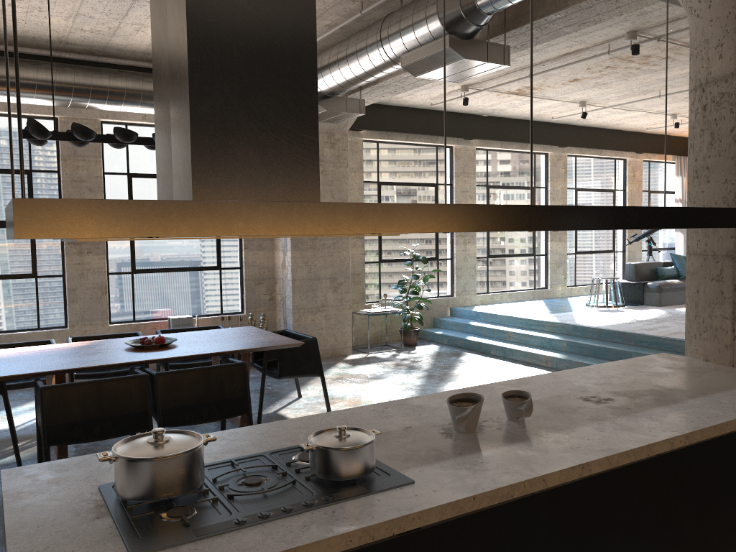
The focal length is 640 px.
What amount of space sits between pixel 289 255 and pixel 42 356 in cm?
389

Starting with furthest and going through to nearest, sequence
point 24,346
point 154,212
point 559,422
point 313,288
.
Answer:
point 313,288 → point 24,346 → point 559,422 → point 154,212

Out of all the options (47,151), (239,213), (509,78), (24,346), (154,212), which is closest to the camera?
(154,212)

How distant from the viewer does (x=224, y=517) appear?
5.57 feet

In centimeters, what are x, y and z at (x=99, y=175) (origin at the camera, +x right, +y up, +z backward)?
(-329, 123, -782)

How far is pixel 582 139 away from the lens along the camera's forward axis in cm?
1191

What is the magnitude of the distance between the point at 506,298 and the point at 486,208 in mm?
9523

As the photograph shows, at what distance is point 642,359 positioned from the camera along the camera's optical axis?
12.1ft

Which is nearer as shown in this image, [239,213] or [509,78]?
[239,213]

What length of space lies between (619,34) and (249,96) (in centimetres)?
579

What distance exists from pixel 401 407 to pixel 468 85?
6.65 meters

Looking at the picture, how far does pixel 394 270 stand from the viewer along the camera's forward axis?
1021cm

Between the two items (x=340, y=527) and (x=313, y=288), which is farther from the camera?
(x=313, y=288)

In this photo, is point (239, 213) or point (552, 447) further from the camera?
point (552, 447)

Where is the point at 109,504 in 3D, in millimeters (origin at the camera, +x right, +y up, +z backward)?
(-723, -638, -1783)

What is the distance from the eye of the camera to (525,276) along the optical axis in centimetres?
1170

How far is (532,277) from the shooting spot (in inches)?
464

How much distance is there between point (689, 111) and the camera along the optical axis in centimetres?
378

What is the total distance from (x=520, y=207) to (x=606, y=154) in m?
11.3

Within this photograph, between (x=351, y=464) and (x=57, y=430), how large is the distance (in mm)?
3084

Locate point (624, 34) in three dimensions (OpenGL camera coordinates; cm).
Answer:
(257, 242, -638)

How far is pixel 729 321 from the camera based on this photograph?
3440mm

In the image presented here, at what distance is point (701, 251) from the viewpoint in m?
3.61
